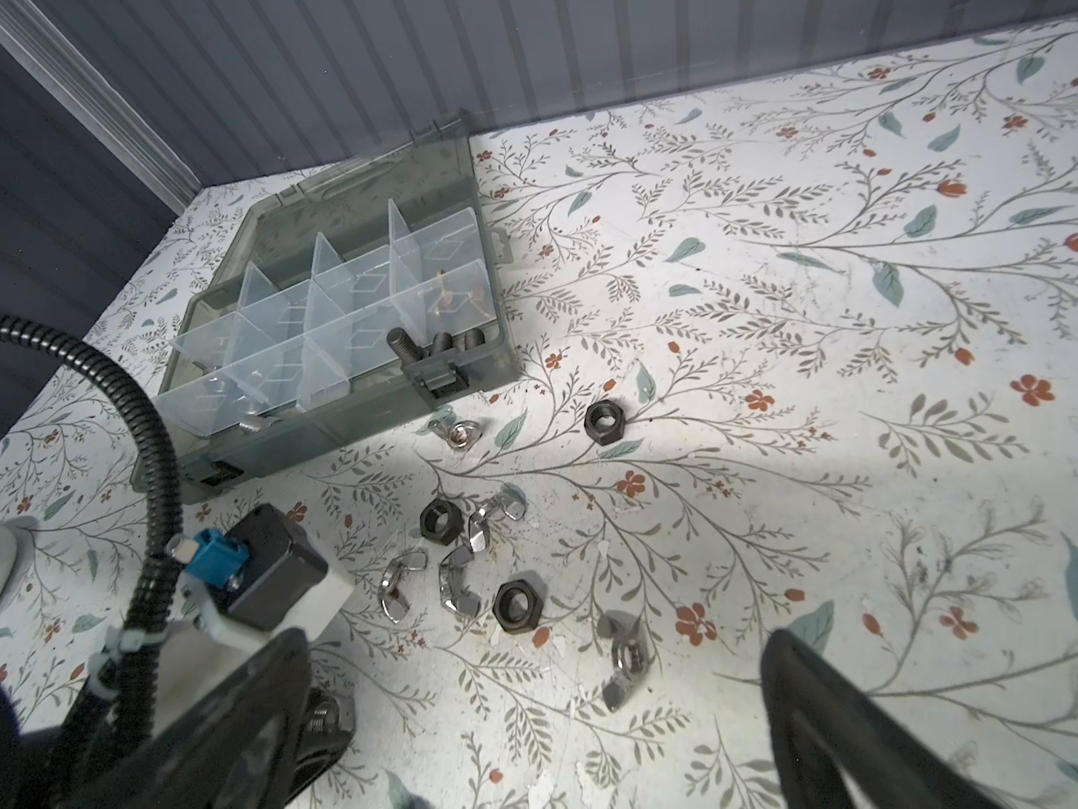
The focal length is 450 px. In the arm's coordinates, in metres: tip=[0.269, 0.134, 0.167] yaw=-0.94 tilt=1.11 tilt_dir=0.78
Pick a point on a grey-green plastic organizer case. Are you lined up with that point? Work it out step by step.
Grey-green plastic organizer case: at (334, 442)
Where the gripper would land if lowered vertically: (633, 708)
Gap right in the image ~ -0.204 m
Gap up in the image ~ 0.160 m
Image right, in the arm's axes = (cos(yaw), sin(yaw)) = (cos(-0.94), sin(-0.94)) = (0.590, -0.808)
Image up, in the arm's axes = (-sin(yaw), cos(yaw)) = (0.808, 0.590)
Move = gap right * image right + gap up * image up = -0.204 * (0.590, -0.808) + 0.160 * (0.808, 0.590) = (0.009, 0.259) m
Goal = tip + move = (0.269, 0.134) + (0.009, 0.259) = (0.278, 0.393) m
Length of the move = sqrt(0.009**2 + 0.259**2) = 0.259 m
Lined up (within 0.02 m)? 0.259 >= 0.02, so no
